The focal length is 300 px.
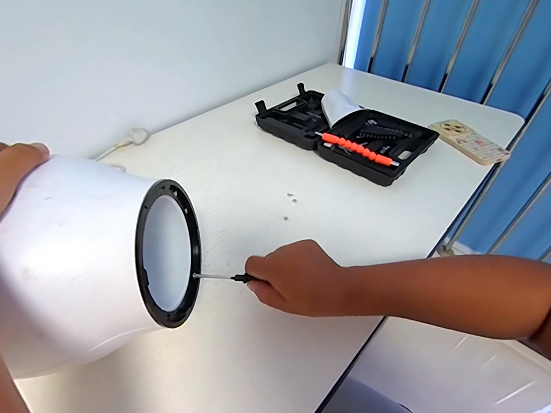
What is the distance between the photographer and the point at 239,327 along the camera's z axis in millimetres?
355

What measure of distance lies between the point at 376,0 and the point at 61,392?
1.257 meters

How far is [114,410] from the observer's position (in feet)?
0.950

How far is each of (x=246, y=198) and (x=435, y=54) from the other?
82.6 cm

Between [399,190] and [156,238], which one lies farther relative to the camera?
[399,190]

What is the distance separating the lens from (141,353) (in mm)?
326

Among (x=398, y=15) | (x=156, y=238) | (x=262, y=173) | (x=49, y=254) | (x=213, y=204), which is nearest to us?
(x=49, y=254)

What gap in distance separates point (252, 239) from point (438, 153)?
1.483 ft

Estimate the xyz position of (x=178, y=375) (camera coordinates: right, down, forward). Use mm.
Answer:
(-104, 181, 319)

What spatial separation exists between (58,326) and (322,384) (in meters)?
0.254

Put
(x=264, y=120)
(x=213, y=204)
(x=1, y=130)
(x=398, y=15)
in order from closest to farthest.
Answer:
(x=213, y=204), (x=264, y=120), (x=1, y=130), (x=398, y=15)

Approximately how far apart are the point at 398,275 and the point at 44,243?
320 mm

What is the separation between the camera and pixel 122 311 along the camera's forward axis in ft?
0.734

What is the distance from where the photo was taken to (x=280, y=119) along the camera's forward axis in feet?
2.307

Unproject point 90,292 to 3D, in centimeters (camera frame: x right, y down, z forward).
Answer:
(-13.0, 6.0, 20.9)

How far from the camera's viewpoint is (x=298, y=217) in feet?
1.594

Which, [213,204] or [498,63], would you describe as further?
[498,63]

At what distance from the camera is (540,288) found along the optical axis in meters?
0.289

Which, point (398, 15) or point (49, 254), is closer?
point (49, 254)

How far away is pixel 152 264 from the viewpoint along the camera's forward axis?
0.317 m

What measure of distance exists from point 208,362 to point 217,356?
11 millimetres

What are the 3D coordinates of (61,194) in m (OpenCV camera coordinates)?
(-0.158, -0.009, 0.221)

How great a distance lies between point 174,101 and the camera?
4.011 feet
